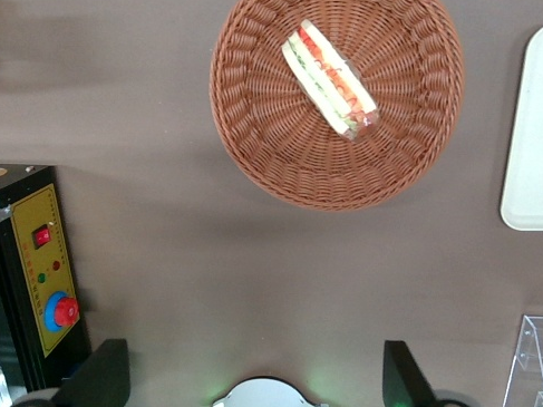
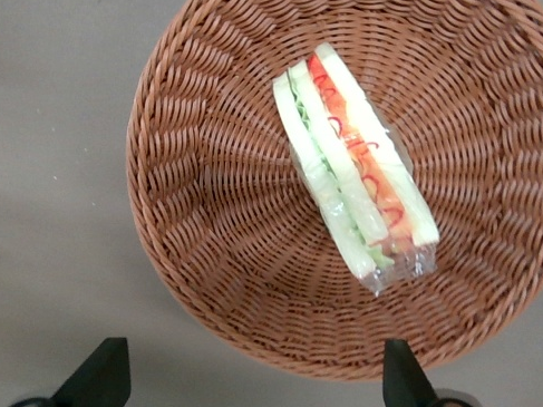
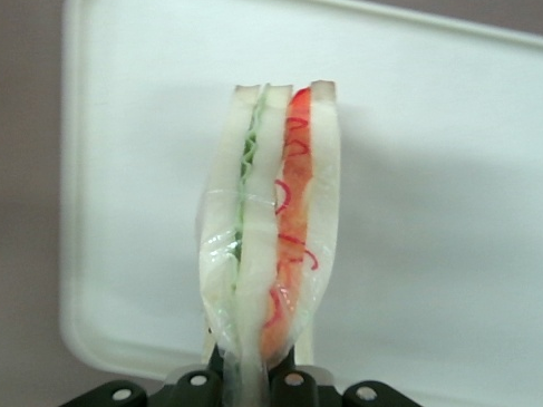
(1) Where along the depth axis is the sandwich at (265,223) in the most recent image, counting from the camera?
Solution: Approximately 13.3 centimetres
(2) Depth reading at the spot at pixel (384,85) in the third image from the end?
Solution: Approximately 52.8 centimetres
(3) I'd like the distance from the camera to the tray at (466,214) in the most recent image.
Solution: Approximately 26.7 centimetres
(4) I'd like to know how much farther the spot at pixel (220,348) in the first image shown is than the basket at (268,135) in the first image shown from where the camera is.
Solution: Approximately 14.8 centimetres
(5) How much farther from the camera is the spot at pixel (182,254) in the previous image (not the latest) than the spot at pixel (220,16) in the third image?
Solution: 6.7 centimetres
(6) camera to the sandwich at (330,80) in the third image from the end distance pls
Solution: Approximately 45.4 centimetres
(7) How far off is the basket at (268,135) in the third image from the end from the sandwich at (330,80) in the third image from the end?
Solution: Approximately 14.0 centimetres
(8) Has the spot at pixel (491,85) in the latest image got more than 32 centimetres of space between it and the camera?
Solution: Nope
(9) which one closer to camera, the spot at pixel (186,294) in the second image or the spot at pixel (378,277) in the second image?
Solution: The spot at pixel (378,277) in the second image
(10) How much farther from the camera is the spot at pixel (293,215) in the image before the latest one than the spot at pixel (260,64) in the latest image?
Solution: 7.4 centimetres
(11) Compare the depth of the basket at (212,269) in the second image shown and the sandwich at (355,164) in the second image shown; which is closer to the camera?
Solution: The sandwich
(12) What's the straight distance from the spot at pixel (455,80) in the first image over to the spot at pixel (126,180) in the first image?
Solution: Approximately 45.5 centimetres
